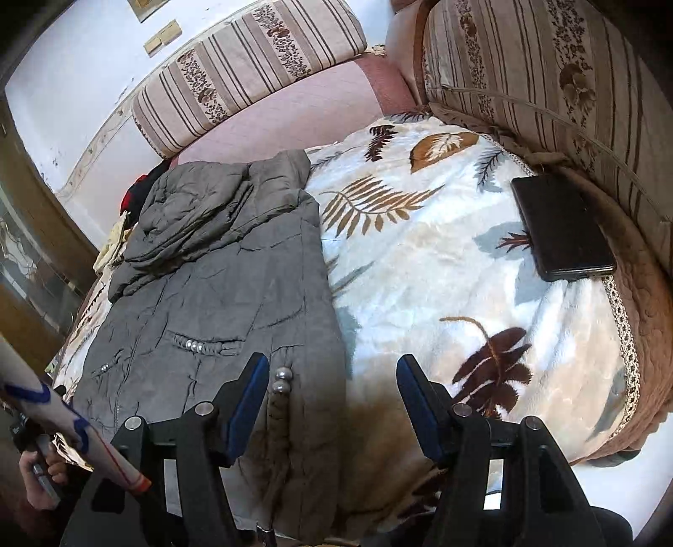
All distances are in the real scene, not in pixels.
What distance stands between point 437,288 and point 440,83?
544mm

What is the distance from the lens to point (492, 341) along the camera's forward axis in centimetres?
14.5

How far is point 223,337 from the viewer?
0.212 m

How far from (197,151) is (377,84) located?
0.565m

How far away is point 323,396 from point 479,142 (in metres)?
0.431

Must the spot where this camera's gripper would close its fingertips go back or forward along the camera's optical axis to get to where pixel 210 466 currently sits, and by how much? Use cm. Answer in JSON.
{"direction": "back", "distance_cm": 8.0}

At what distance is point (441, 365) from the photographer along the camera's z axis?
149mm

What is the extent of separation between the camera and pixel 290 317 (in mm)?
189

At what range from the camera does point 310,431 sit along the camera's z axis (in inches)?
5.06

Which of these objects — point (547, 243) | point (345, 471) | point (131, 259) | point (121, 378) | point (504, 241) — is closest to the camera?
point (345, 471)

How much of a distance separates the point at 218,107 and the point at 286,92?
0.211 m

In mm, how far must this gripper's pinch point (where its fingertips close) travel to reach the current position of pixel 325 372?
27

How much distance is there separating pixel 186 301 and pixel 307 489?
0.265 m

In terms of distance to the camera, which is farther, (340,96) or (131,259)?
(340,96)

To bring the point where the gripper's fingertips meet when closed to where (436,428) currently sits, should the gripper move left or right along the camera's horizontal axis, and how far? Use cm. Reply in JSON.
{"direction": "right", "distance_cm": 3.1}

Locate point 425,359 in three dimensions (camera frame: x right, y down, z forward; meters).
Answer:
(0.061, 0.045, 0.158)

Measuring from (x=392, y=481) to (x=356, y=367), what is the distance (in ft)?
0.278

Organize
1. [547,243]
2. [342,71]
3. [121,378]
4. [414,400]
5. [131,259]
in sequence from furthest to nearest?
[342,71]
[131,259]
[121,378]
[547,243]
[414,400]

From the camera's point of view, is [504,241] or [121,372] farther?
[121,372]

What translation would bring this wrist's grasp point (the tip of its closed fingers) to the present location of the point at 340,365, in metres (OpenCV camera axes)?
(0.004, 0.011, 0.033)

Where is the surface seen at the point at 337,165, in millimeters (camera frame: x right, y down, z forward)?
(10, -236, 446)

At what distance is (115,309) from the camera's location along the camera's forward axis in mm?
395

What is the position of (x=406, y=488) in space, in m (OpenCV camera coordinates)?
(0.044, 0.118, 0.116)

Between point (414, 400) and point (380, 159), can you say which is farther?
point (380, 159)

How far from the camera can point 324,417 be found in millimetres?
133

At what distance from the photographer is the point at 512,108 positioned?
0.248m

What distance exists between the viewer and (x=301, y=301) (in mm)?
192
